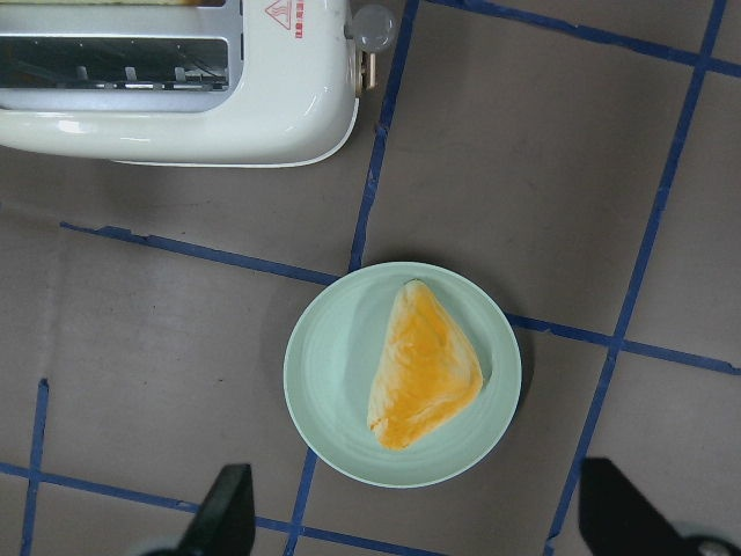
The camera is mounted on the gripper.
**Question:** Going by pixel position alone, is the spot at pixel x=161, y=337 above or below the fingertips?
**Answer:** above

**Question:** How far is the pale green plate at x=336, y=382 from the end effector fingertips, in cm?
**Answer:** 30.3

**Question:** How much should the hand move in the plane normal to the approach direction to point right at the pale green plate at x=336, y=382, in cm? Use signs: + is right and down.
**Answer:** [-4.6, 6.1]

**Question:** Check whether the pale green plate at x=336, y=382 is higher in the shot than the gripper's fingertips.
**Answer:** yes

